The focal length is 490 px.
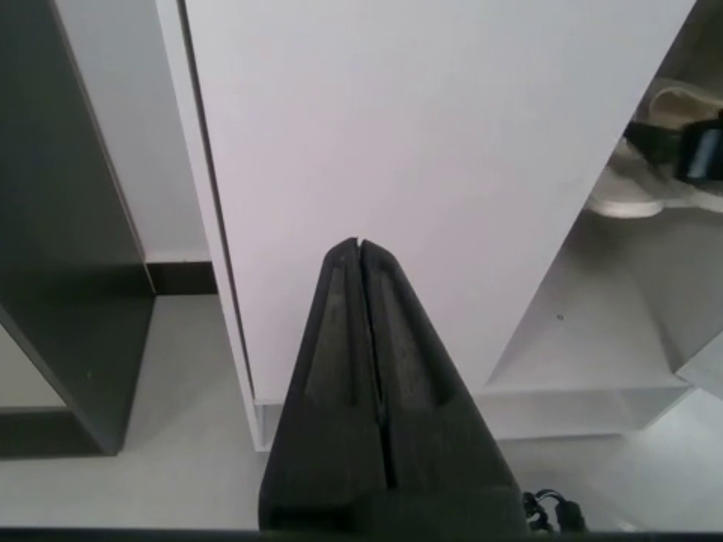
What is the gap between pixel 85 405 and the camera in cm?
42.0

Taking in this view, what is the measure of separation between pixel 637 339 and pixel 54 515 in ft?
1.99

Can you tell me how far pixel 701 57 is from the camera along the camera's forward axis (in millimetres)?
482

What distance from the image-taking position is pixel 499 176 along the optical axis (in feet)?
0.90

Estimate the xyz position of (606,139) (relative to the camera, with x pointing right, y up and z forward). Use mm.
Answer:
(125, 68, 263)

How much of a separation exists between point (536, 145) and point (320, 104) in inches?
4.51

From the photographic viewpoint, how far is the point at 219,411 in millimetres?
542

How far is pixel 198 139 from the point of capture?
234mm

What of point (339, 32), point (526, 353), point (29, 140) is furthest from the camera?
point (526, 353)

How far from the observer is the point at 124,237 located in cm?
53.3

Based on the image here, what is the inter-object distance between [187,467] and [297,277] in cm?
30.7

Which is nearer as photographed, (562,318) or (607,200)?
(607,200)

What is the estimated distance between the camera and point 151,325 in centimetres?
60.8

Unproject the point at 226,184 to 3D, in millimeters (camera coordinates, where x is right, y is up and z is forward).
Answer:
(-71, 46, 255)

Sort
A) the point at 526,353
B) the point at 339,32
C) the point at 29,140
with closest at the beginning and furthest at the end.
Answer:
1. the point at 339,32
2. the point at 29,140
3. the point at 526,353

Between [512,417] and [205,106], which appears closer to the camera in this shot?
[205,106]

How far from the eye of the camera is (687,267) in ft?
1.58

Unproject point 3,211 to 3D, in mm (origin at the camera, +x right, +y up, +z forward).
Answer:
(-242, 40, 311)

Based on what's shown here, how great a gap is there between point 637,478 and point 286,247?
1.597 ft

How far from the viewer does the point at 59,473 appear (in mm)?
476

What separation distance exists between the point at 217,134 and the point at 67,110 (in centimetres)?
26.4

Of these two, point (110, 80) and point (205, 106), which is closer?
point (205, 106)

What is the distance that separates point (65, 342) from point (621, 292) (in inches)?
21.74
